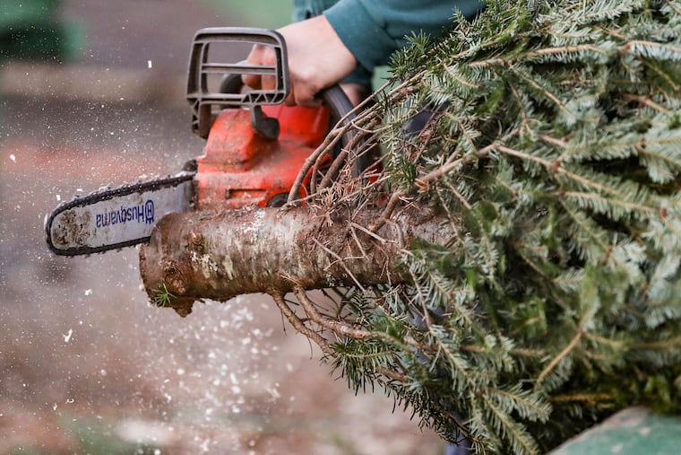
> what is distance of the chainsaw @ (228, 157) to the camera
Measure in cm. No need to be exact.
166 cm
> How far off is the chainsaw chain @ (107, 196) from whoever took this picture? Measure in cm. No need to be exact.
157 cm
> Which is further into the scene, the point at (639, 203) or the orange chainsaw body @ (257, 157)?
the orange chainsaw body @ (257, 157)
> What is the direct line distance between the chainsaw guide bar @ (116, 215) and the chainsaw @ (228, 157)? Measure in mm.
180 mm
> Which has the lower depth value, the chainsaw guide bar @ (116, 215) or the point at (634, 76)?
the point at (634, 76)
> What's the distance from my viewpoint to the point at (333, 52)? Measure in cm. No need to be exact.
172 cm
